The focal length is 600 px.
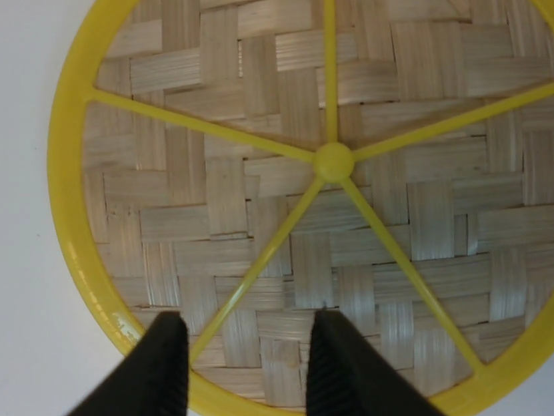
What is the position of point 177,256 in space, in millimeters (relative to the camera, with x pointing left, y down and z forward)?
(38, 18, 225)

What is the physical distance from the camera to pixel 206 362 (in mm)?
230

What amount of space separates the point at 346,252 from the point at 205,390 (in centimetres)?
7.7

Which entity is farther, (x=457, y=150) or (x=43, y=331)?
(x=43, y=331)

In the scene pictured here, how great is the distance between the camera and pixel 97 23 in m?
0.232

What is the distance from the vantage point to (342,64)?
0.710 ft

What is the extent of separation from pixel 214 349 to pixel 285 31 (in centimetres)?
12.2

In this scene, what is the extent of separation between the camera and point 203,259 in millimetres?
224

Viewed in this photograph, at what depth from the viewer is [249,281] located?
222mm

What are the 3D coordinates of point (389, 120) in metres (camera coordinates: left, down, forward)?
(-0.040, -0.031, 0.216)

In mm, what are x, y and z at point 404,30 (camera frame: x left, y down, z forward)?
(-45, -64, 220)

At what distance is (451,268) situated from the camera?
0.731ft

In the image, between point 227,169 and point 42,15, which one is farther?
point 42,15

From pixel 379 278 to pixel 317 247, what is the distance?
25mm

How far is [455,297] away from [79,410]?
6.78 inches

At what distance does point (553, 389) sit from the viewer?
0.249 m

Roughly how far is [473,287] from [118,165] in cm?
14.0

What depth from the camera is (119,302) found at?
0.762 feet

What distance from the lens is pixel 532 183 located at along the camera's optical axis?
8.90 inches

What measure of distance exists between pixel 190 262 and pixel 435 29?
12.3cm

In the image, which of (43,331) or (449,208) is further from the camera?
(43,331)
